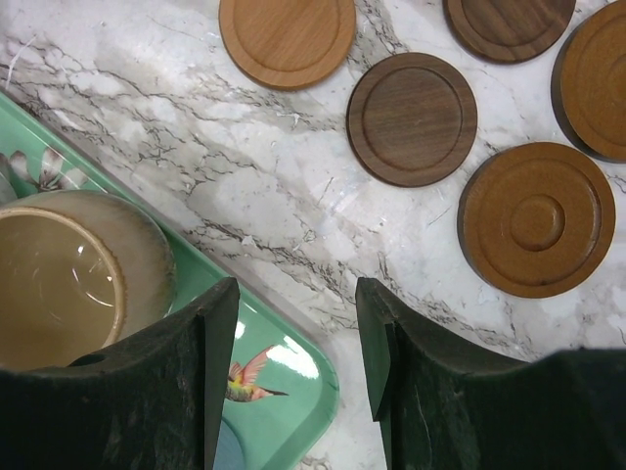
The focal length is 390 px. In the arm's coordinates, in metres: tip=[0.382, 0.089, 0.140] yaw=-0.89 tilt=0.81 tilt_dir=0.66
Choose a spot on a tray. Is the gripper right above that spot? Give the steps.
Tray: pixel (277, 428)
Going straight down, the gripper lands at: (297, 250)
Gap right in the image ≈ -0.016 m
Gap up in the image ≈ -0.132 m
Image right, in the arm's axes = (cos(yaw), sin(yaw)) = (cos(-0.89), sin(-0.89)) = (0.629, -0.777)
Image up, in the arm's axes = (-sin(yaw), cos(yaw)) = (0.777, 0.629)
Move = gap right × image right + gap up × image up = -0.016 × (0.629, -0.777) + (-0.132) × (0.777, 0.629) = (-0.113, -0.071) m
Goal = tip + move = (0.382, 0.089) + (-0.113, -0.071) = (0.269, 0.018) m
Length of the move = √((-0.113)² + (-0.071)²) = 0.133 m
Lined up (within 0.02 m)? 0.133 ≥ 0.02, so no
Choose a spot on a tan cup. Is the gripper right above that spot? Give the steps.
Tan cup: pixel (88, 273)
Going straight down, the gripper lands at: (297, 250)
Gap right in the image ≈ -0.138 m
Gap up in the image ≈ -0.013 m
Image right, in the arm's axes = (cos(yaw), sin(yaw)) = (cos(-0.89), sin(-0.89)) = (0.629, -0.777)
Image up, in the arm's axes = (-sin(yaw), cos(yaw)) = (0.777, 0.629)
Move = gap right × image right + gap up × image up = -0.138 × (0.629, -0.777) + (-0.013) × (0.777, 0.629) = (-0.097, 0.099) m
Goal = tip + move = (0.382, 0.089) + (-0.097, 0.099) = (0.285, 0.188) m
Length of the move = √((-0.097)² + 0.099²) = 0.139 m
Lined up (within 0.02 m)? 0.139 ≥ 0.02, so no
